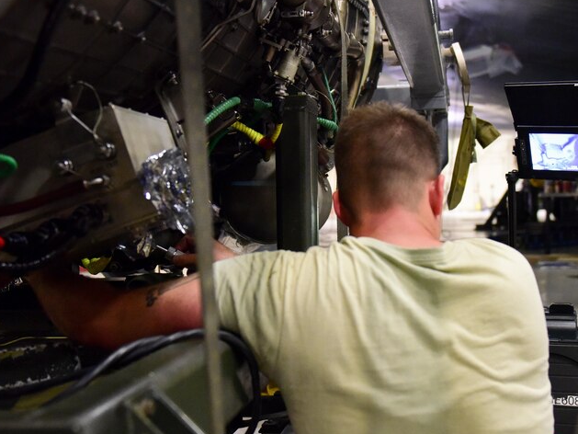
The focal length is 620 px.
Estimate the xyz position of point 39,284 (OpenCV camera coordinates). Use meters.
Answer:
(-0.40, 0.11, 0.97)

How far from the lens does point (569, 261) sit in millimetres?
7167

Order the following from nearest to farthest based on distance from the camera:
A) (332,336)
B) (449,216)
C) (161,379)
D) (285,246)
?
(161,379), (332,336), (285,246), (449,216)

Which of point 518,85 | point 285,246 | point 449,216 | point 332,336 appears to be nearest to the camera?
point 332,336

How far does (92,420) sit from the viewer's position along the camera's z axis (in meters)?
0.54

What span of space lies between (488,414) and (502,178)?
9868mm

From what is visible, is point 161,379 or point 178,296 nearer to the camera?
point 161,379

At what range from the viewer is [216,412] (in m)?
0.51

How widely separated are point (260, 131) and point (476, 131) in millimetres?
1095

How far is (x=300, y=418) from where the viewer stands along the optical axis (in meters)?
0.95

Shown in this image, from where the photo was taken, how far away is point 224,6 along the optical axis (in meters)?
1.12

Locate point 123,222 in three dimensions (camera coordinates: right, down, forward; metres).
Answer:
(-0.24, 0.01, 0.91)

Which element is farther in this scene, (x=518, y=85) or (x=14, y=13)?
(x=518, y=85)

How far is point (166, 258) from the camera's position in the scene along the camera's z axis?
159 centimetres

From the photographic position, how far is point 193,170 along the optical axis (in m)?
0.51

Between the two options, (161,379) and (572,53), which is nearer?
(161,379)

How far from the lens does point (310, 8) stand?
56.1 inches

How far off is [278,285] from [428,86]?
70.7 inches

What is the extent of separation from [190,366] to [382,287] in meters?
0.33

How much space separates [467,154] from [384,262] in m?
1.55

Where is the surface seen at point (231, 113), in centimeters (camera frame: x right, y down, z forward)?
(-13, -23, 137)

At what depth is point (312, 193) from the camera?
1.36m

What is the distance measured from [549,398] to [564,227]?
804 centimetres
